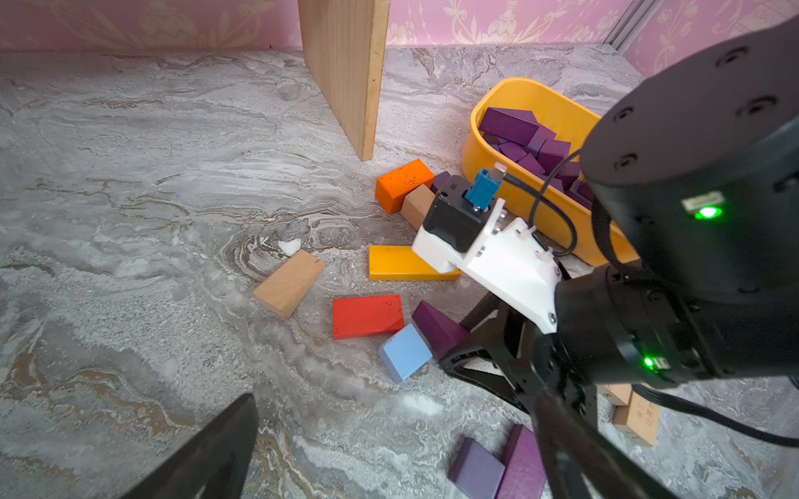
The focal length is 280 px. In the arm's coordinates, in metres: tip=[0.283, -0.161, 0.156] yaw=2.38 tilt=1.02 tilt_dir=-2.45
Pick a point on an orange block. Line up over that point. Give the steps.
Orange block: pixel (402, 183)
Going straight down, the gripper lands at: (362, 414)
Gap right in the picture ≈ 0.027 m
Gap up in the picture ≈ 0.198 m
Picture right, in the arm's axes = (cos(yaw), sin(yaw)) = (cos(2.38), sin(2.38)) = (-0.724, 0.690)
Picture up, in the arm's axes = (-sin(yaw), cos(yaw)) = (-0.690, -0.724)
Move = gap right · picture right + gap up · picture up = 0.027 · (-0.724, 0.690) + 0.198 · (-0.690, -0.724) = (-0.156, -0.125) m
Goal = tip + move = (0.283, -0.161) + (-0.156, -0.125) = (0.127, -0.286) m
Distance to move = √((-0.156)² + (-0.125)²) = 0.200 m
Lined up already (within 0.02 m)? 0.200 ≥ 0.02, so no
